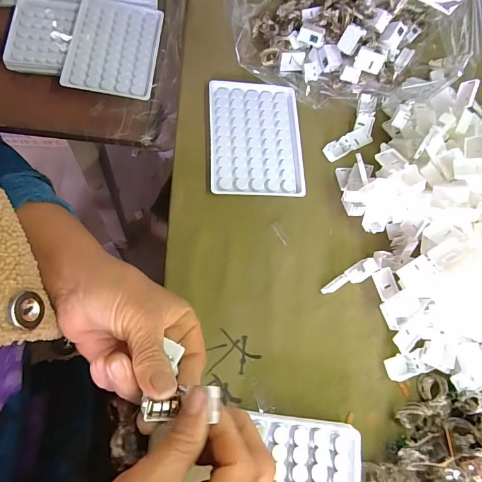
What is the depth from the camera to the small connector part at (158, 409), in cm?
21.6
